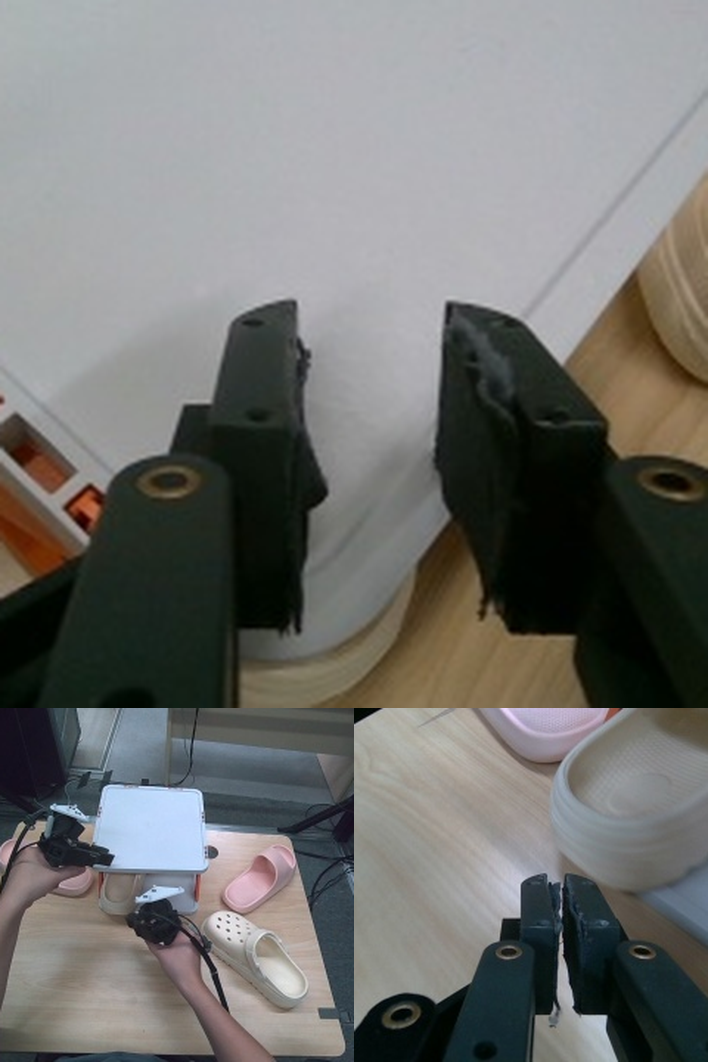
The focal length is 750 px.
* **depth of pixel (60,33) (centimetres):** 13.4
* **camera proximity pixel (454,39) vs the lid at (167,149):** lid at (167,149)
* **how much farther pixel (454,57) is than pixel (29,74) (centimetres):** 2.8
